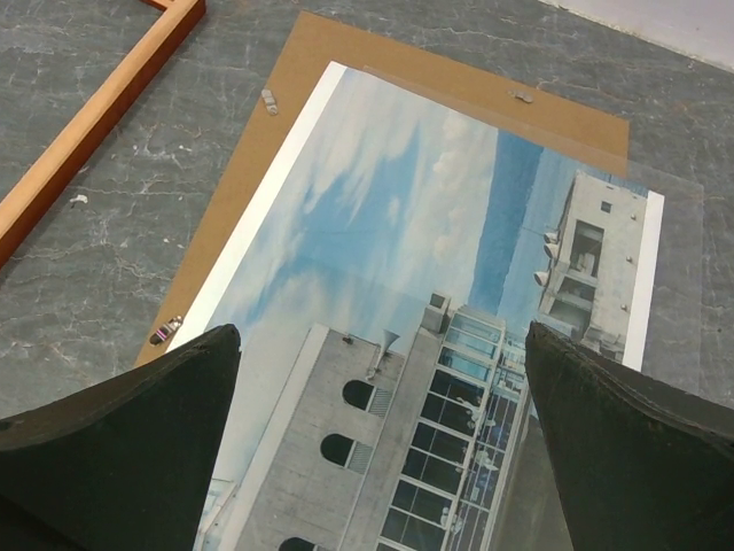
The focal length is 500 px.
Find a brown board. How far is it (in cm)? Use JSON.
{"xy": [556, 123], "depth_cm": 42.2}
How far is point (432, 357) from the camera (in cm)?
32.8
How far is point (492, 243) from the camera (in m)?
0.367
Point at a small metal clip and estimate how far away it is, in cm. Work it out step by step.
Location: (172, 326)
Edge pixels: (150, 343), (181, 318)
Size in pixels = sqrt((181 - 150)^2 + (343 - 318)^2) = 40 px
True size: about 2.3 cm
Distance from the camera = focal length * true size / size in pixels = 500 * 2.3 / 40 = 28.8 cm
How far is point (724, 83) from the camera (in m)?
0.480
